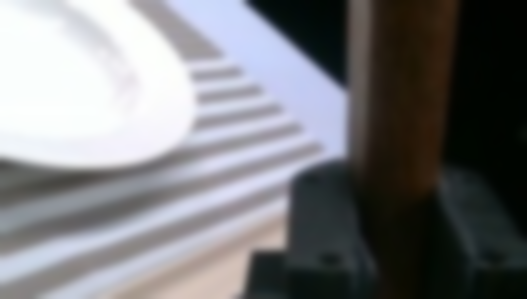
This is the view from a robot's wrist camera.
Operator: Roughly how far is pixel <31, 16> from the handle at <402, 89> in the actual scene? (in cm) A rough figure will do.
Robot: 36
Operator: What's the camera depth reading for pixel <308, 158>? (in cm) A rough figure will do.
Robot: 48
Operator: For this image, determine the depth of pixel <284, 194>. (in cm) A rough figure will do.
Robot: 42
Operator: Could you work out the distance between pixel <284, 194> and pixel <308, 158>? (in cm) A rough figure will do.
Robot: 6
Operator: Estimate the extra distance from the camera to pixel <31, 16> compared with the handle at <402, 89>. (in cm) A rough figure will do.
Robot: 32
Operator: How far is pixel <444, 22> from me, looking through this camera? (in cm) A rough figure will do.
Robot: 8
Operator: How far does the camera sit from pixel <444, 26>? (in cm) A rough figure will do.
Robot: 8
